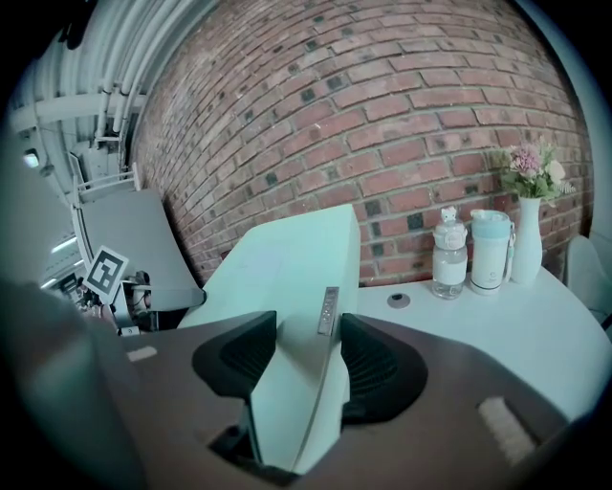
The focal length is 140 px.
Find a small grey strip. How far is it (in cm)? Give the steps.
Position in the image: (327, 311)
Edge pixels: (323, 334), (334, 287)
Apparent size = sqrt((334 - 323)**2 + (334 - 287)**2) = 48 px
Real size ~ 3.4 cm
Depth = focal length * real size / apparent size = 140 * 3.4 / 48 = 9.9 cm
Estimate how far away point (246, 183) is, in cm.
45.9
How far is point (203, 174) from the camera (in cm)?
51.6
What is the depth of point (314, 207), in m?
0.405
